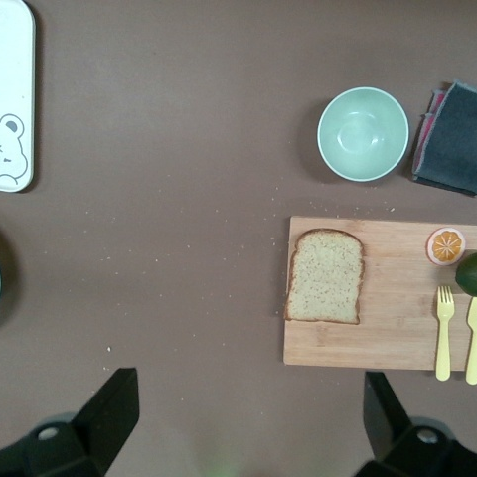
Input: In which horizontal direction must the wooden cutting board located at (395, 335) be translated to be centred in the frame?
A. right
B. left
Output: B.
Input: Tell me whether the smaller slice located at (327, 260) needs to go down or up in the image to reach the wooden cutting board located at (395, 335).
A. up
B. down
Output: B.
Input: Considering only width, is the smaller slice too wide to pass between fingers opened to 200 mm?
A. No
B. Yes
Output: A.
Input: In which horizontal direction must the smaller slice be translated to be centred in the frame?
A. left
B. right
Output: A.
